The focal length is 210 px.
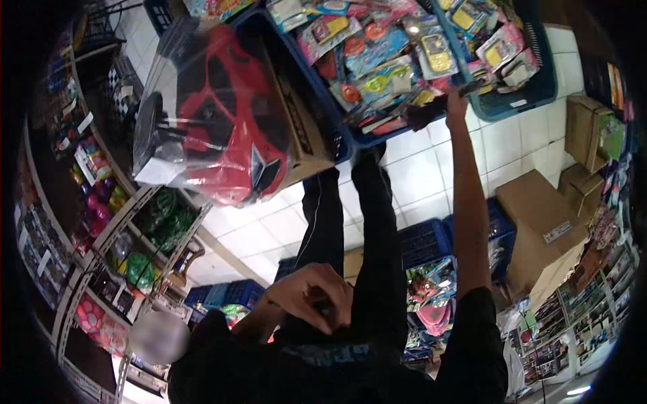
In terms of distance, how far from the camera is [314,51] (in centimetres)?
45.9

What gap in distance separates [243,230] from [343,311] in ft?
5.056

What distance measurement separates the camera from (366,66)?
477 mm

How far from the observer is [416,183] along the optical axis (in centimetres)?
111.8

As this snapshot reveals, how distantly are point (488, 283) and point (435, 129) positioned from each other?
933mm

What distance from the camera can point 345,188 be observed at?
4.186 feet

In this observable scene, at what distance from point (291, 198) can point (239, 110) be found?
948mm

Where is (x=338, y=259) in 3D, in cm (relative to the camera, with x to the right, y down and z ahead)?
(2.1, 17.3, 59.2)

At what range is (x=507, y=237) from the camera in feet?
3.383

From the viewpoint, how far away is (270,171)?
1.392ft

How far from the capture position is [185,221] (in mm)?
1060

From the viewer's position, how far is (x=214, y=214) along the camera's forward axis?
1.595 meters

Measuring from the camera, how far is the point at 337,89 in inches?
22.44

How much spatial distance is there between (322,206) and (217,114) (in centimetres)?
42.9

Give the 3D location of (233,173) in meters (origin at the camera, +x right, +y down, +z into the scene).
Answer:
(-0.198, -0.055, 0.384)

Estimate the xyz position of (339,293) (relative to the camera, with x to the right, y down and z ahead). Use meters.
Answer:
(0.009, 0.096, 0.198)
